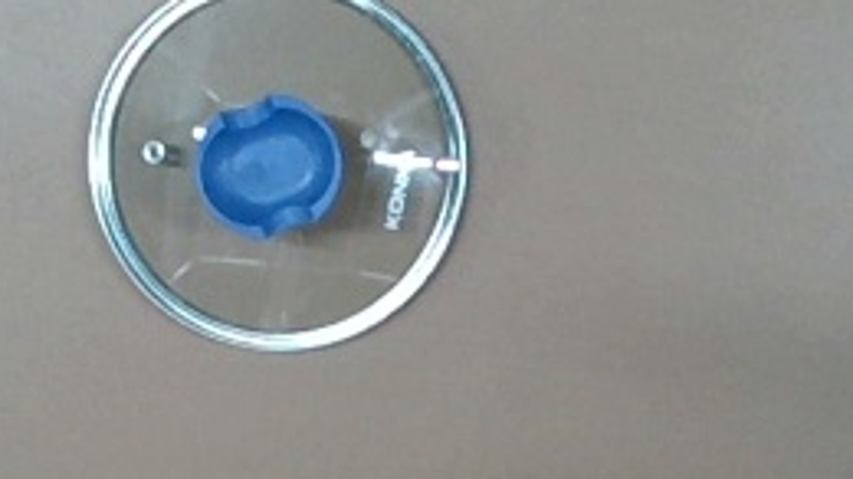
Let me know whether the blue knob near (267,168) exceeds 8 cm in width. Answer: No
